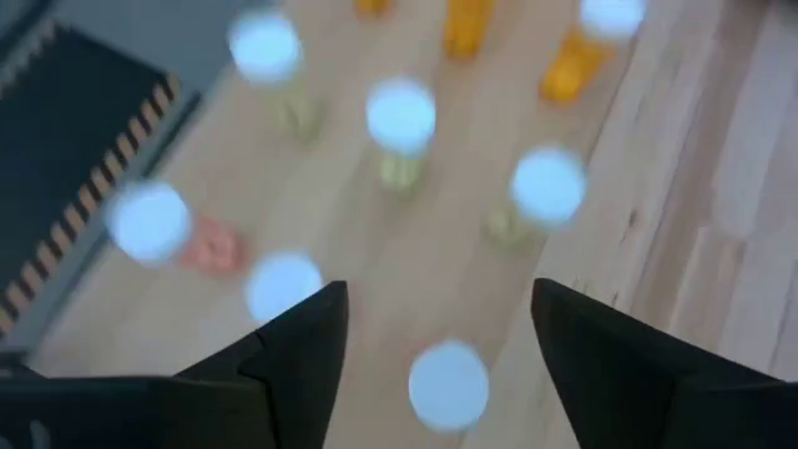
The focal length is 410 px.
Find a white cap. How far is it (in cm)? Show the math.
Position in the image: (449, 383)
Edges: (408, 385), (489, 385)
Apparent size = 489 - 408 = 81 px
Real size ≈ 2.6 cm
Distance = focal length * real size / apparent size = 410 * 2.6 / 81 = 13.2 cm
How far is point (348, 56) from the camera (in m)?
0.23
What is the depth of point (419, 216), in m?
0.20
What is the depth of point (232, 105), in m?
0.22
